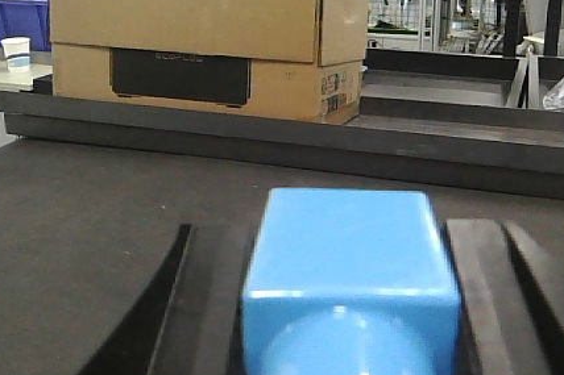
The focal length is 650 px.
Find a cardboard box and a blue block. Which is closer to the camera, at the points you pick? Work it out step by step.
Cardboard box: pixel (206, 44), depth ≈ 99.7 cm
Blue block: pixel (352, 279), depth ≈ 8.7 cm
Depths: 8.7 < 99.7
Answer: blue block
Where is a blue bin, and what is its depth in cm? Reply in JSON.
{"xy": [8, 12], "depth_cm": 172.7}
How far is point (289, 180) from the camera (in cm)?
93.5
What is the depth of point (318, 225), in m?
0.101
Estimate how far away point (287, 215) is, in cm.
10.5
